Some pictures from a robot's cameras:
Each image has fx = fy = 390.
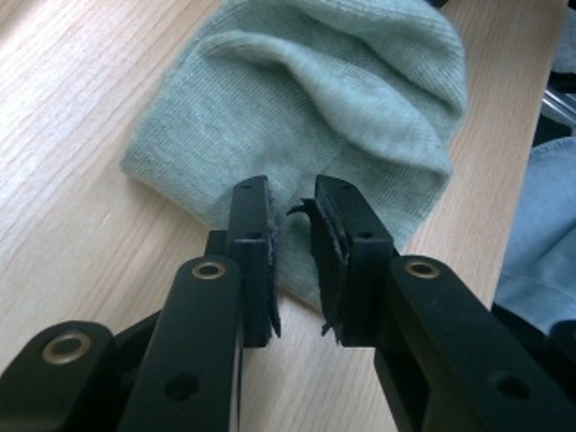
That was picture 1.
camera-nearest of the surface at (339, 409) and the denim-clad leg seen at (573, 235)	the surface at (339, 409)
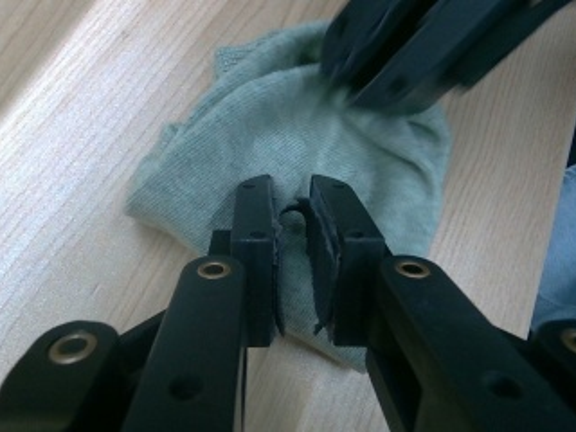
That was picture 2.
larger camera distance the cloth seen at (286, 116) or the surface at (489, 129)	the surface at (489, 129)
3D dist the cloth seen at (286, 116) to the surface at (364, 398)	8.1 centimetres
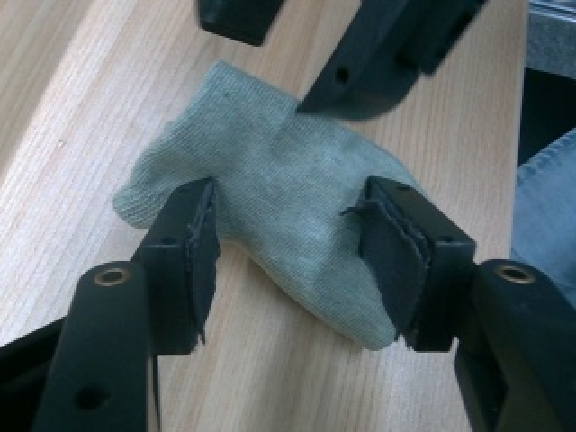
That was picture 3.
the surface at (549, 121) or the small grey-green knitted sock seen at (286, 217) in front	the small grey-green knitted sock seen at (286, 217)
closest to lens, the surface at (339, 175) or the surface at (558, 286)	the surface at (339, 175)
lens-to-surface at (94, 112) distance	14.0 centimetres
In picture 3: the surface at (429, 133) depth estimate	14.4 centimetres
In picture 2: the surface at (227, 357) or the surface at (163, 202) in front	the surface at (227, 357)
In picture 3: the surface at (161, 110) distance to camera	14.2 centimetres
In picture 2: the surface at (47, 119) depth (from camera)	11.4 centimetres
